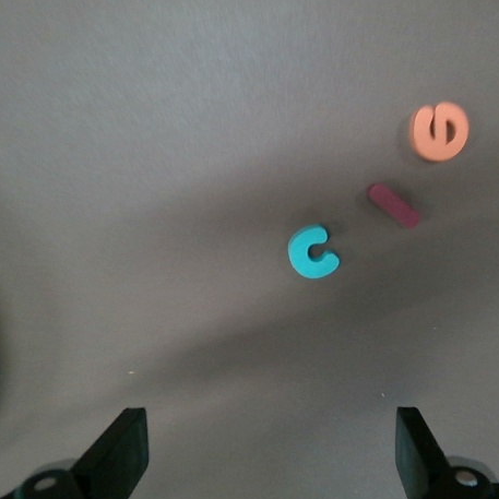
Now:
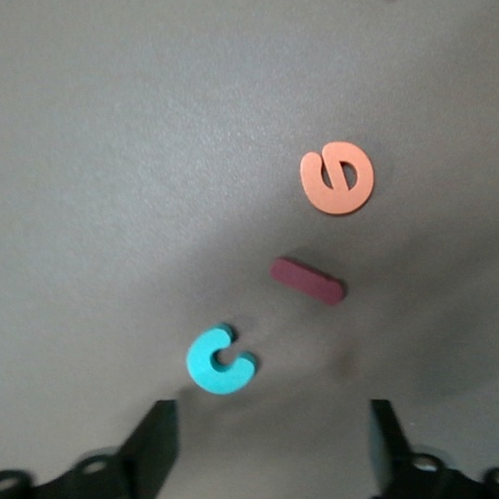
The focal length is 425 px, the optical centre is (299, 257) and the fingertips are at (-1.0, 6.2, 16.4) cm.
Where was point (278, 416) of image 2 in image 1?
[346, 303]
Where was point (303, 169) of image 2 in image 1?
[417, 119]
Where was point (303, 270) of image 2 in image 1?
[391, 196]
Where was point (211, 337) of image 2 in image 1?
[313, 233]
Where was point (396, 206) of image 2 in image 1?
[473, 164]
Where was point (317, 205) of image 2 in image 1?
[419, 149]
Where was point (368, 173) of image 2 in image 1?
[464, 134]
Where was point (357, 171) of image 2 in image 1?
[456, 131]
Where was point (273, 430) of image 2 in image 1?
[340, 312]
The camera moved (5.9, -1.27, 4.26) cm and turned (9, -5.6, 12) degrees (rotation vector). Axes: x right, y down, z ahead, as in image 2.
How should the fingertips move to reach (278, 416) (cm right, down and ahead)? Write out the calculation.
In image 1: (346, 303)
Lens distortion: small
Corrected for the turn = (346, 303) rotated by (-9, 5.6, -12) degrees = (407, 357)
Parallax in x = 407 - 278 = 129 px
Pixels from centre = 407 - 299 = 108 px
Depth = (focal length * move right - pixels from centre * move ahead) / parallax = (425 * 5.9 - 108 * 4.26) / 129 = (2507.5 - 460.08) / 129 = 2047.42 / 129 = 15.9 cm
Right of the camera = (x - centre x) * depth / focal length = (278 - 299) * 15.9 / 425 = -0.8 cm
Down from the camera = (y - centre y) * depth / focal length = (416 - 257) * 15.9 / 425 = 5.9 cm
From the fingertips = (right, down, depth) - fingertips = (-0.8, 5.9, 15.9) - (-1.0, 6.2, 16.4) = (0.2, -0.3, -0.5) cm
Between the fingers? yes
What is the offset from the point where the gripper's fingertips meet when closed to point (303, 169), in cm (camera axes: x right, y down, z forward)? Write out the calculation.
In image 1: (417, 119)
Lens distortion: small
Corrected for the turn = (417, 119) rotated by (-9, 5.6, -12) degrees = (432, 161)
Parallax in x = 432 - 303 = 129 px
Pixels from centre = 432 - 299 = 133 px
Depth = (focal length * move right - pixels from centre * move ahead) / parallax = (425 * 5.9 - 133 * 4.26) / 129 = (2507.5 - 566.58) / 129 = 1940.92 / 129 = 15.0 cm
Right of the camera = (x - centre x) * depth / focal length = (303 - 299) * 15.0 / 425 = 0.1 cm
Down from the camera = (y - centre y) * depth / focal length = (169 - 257) * 15.0 / 425 = -3.1 cm
From the fingertips = (right, down, depth) - fingertips = (0.1, -3.1, 15.0) - (-1.0, 6.2, 16.4) = (1.1, -9.3, -1.4) cm
Between the fingers? no
